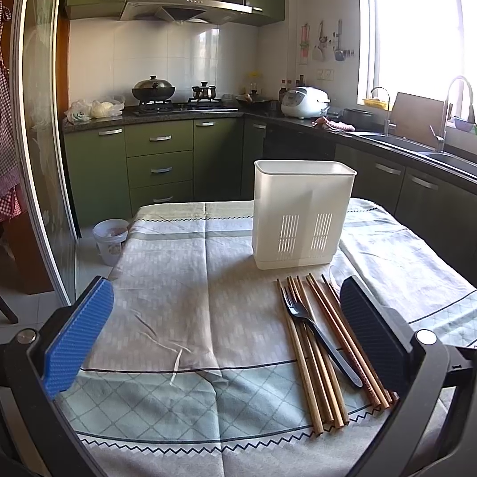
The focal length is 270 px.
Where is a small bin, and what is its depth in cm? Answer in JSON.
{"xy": [300, 198], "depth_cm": 36.3}
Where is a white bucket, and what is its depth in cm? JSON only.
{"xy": [110, 232], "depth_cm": 160.2}
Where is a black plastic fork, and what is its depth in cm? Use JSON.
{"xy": [298, 312], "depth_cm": 31.7}
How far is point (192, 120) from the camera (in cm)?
179.9
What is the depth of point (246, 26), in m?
2.203
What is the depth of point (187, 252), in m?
0.455
